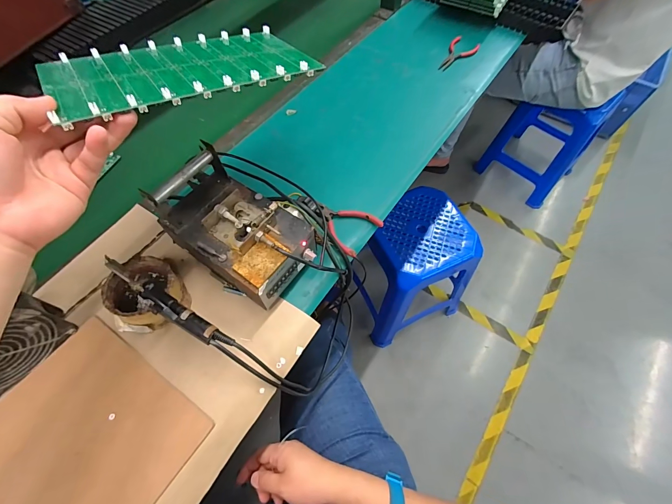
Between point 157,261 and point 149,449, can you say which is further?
point 157,261

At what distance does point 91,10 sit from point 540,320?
160.8cm

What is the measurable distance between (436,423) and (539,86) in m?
1.178

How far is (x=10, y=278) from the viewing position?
0.223 m

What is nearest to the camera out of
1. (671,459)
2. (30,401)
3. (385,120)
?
(30,401)

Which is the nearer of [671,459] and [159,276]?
[159,276]

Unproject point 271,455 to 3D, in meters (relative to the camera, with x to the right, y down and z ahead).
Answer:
(-0.094, 0.294, 0.467)

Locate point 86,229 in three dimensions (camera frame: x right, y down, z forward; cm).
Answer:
(-41.6, -3.8, 53.9)

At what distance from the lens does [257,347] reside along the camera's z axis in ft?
1.367

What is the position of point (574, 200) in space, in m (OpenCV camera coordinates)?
(1.097, -0.238, 1.484)

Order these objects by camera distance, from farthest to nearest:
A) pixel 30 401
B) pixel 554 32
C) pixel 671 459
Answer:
1. pixel 671 459
2. pixel 554 32
3. pixel 30 401

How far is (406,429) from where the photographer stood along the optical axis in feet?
3.504

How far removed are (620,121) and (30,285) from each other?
7.243ft

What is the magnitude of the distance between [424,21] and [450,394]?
1107 mm

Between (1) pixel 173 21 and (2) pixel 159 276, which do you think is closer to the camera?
(2) pixel 159 276

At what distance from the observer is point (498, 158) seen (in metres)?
1.419

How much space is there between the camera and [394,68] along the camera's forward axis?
2.253ft

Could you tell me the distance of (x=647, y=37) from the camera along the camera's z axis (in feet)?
2.894

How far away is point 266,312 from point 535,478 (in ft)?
3.590

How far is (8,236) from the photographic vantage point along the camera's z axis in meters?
0.215

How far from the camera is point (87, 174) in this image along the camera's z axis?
269 mm

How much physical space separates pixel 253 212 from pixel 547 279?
4.195ft

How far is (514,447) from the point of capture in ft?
3.323
